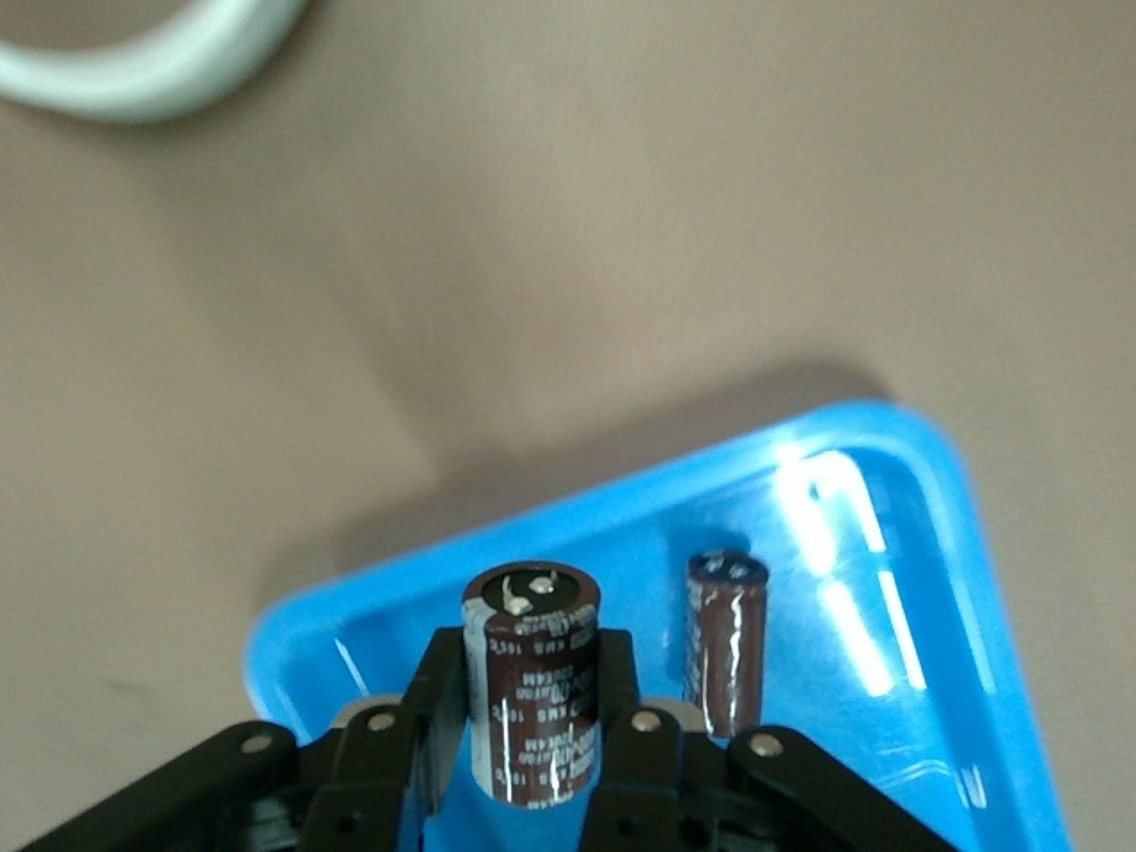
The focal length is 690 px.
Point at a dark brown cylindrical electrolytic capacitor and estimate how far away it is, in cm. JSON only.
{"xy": [529, 613], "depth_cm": 14.4}
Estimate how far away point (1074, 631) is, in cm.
25.9
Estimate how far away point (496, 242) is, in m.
0.238
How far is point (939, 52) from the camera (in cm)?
21.4
